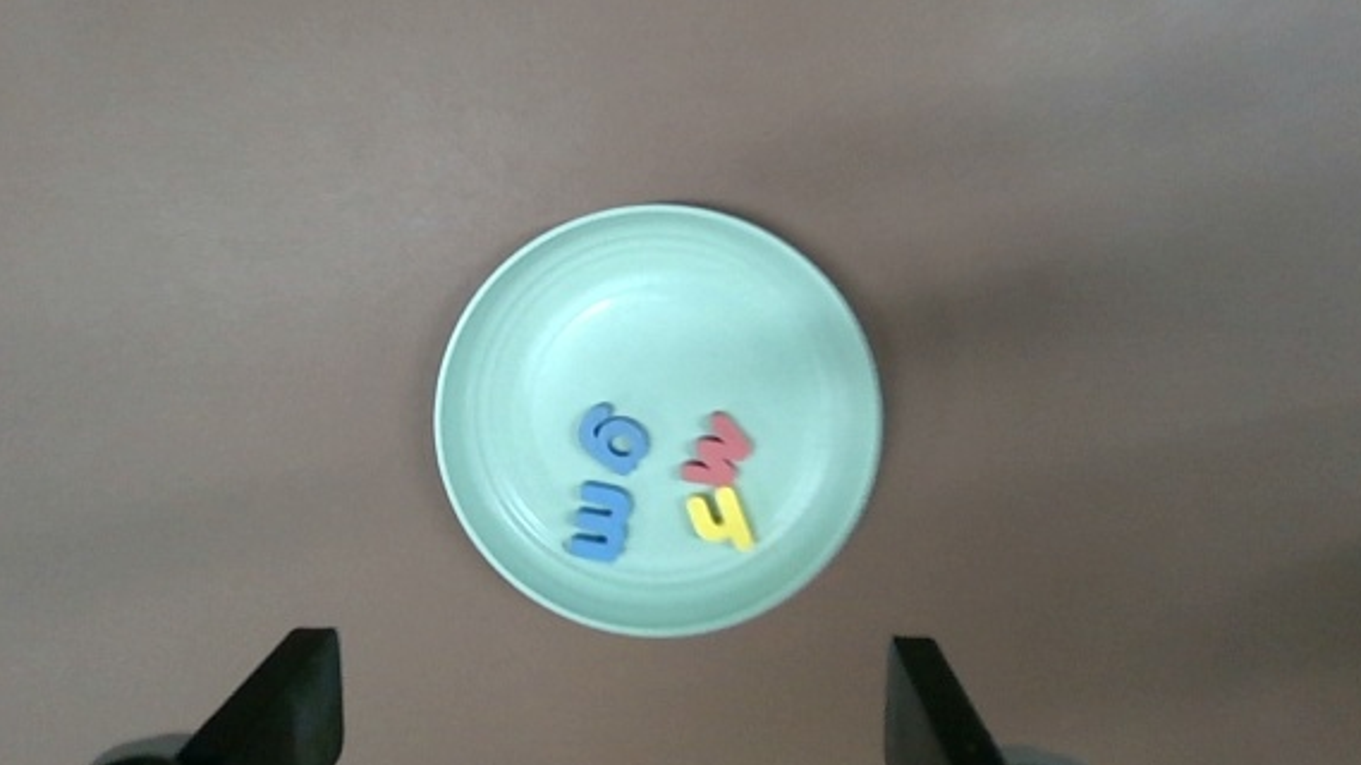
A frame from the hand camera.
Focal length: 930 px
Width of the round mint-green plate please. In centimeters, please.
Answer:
It's about 19.9 cm across.
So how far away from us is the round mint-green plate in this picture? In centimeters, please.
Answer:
Looks like 42.5 cm.
